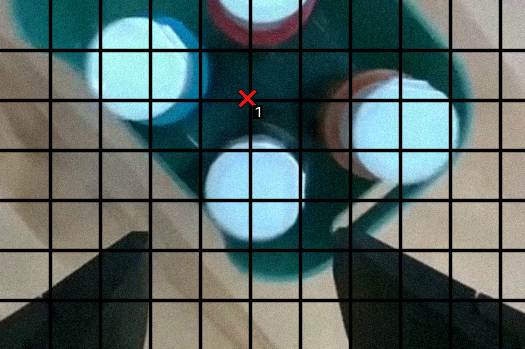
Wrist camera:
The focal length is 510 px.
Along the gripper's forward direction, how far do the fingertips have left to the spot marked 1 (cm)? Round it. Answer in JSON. {"estimate_cm": 13}
